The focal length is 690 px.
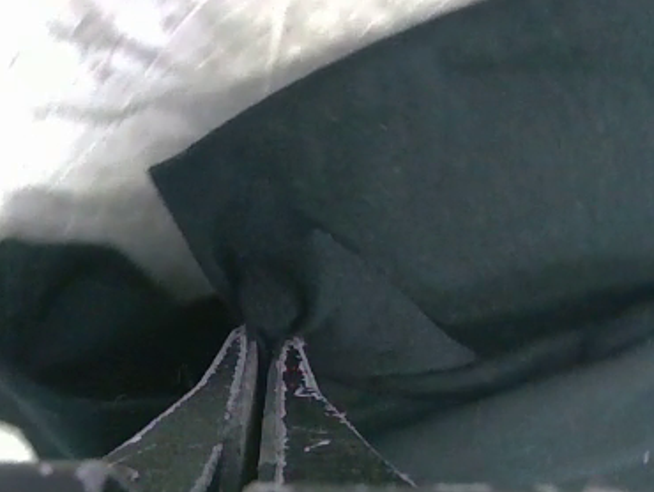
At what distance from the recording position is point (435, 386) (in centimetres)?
22.7

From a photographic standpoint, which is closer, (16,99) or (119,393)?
(16,99)

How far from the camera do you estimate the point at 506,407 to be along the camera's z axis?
0.794 feet

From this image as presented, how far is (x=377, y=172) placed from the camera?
0.669 ft

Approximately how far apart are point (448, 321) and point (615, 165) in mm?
73

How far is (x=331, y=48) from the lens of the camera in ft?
0.61

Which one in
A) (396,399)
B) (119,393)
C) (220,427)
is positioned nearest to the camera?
(220,427)

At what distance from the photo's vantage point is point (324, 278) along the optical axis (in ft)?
0.66

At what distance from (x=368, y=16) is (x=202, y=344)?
0.10m

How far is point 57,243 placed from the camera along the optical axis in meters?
0.18

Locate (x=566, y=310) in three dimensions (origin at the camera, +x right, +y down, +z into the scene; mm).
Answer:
(83, 23, 244)

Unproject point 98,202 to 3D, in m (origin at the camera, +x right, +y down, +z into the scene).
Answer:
(-0.060, -0.011, 0.179)

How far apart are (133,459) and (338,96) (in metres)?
0.13

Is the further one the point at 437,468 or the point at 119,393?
the point at 437,468

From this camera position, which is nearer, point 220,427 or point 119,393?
point 220,427

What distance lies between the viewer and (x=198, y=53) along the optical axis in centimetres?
17.4

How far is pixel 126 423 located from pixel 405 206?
0.335 ft

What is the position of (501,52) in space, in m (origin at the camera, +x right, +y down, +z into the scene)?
(0.050, -0.056, 0.204)

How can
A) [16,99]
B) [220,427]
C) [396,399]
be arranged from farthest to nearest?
[396,399], [16,99], [220,427]

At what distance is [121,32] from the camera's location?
0.17 m

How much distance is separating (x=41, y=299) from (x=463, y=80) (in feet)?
0.44

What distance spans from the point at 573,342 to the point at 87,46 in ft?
0.62

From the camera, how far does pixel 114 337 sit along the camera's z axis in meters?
0.19
